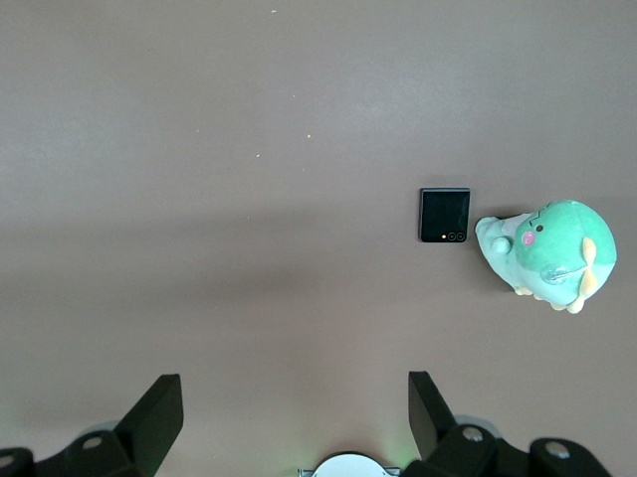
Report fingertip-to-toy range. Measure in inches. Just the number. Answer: 15.0
